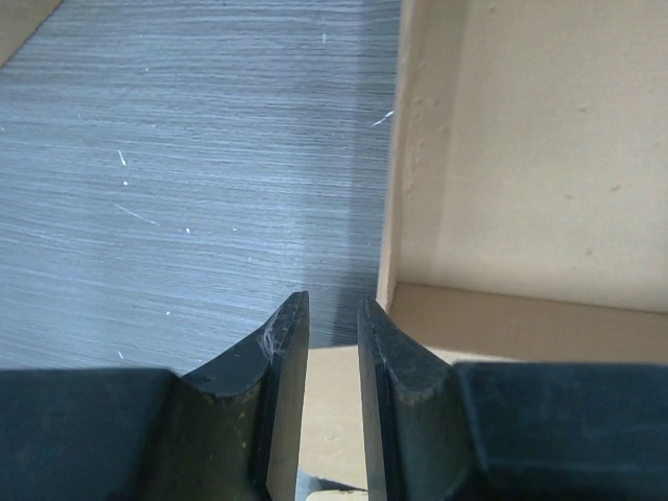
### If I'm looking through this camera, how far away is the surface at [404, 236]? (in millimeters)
254

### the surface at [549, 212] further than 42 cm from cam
No

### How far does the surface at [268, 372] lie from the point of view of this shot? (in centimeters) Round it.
8

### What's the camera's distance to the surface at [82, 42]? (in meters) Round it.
0.26

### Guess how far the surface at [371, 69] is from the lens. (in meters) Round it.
0.23

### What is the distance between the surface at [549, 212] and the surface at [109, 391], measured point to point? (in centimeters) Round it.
24

